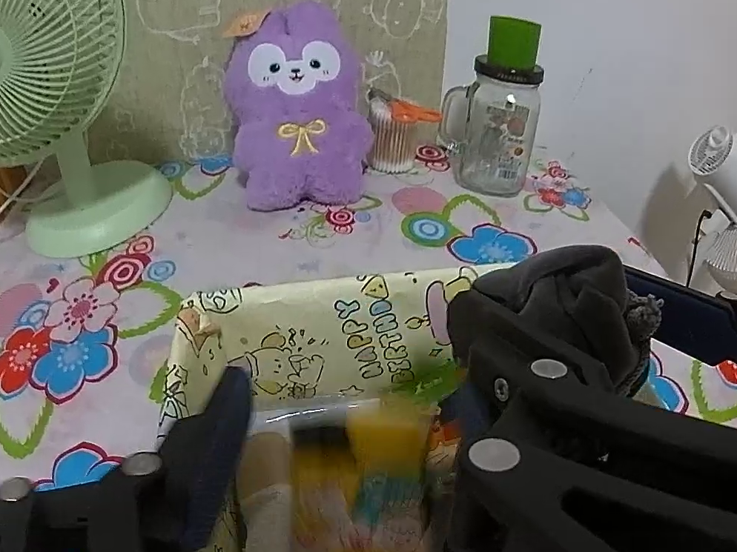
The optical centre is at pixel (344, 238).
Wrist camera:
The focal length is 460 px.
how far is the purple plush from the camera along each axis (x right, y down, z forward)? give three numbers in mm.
-57, -165, 406
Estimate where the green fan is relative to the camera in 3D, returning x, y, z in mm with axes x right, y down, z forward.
-237, -157, 217
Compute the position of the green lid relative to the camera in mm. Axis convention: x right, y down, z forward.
154, -209, 380
